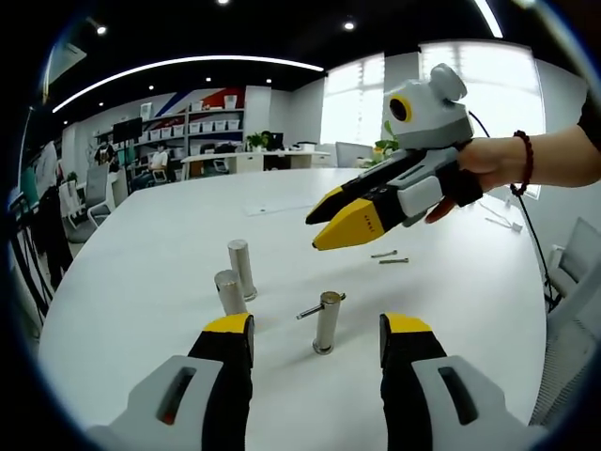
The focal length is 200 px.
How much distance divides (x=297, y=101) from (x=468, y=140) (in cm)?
612.9

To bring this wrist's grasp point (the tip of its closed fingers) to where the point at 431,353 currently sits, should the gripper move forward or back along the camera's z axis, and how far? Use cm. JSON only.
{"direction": "back", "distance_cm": 5.5}

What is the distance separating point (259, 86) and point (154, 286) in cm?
614.2

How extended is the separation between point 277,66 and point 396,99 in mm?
5570

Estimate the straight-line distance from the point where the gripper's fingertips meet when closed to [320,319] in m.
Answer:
0.018

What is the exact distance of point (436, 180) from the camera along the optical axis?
0.122 m

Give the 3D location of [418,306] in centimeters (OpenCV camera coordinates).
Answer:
(12.3, 9.1, 19.5)

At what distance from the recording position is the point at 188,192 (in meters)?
0.601

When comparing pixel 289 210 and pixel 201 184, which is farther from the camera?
pixel 201 184

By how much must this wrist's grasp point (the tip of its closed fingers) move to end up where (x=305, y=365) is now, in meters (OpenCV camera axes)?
(-0.009, 0.053, 0.018)

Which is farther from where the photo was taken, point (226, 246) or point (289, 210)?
point (289, 210)

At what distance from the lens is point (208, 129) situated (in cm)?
418.8

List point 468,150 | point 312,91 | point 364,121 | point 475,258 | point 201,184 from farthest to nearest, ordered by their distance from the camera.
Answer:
point 312,91, point 364,121, point 201,184, point 475,258, point 468,150

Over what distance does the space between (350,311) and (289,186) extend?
0.562 metres

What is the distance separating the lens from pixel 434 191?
0.411ft

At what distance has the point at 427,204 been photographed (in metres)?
0.130

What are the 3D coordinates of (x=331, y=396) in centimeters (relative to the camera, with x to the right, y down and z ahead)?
(1.4, 12.5, 10.8)

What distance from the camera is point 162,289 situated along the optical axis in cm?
18.7

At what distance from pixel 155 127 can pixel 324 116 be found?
4.421 meters

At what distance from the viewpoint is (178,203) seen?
1.591 feet

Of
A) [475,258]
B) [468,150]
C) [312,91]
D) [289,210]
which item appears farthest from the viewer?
[312,91]

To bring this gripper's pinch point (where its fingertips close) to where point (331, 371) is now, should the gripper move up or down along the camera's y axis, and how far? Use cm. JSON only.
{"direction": "down", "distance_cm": 5.6}

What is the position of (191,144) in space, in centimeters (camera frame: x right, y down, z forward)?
(-314.5, -219.1, 412.5)

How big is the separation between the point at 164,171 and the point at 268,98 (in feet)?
11.542

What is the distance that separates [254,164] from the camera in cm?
278.7

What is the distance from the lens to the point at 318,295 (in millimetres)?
215

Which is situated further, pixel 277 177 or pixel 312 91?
pixel 312 91
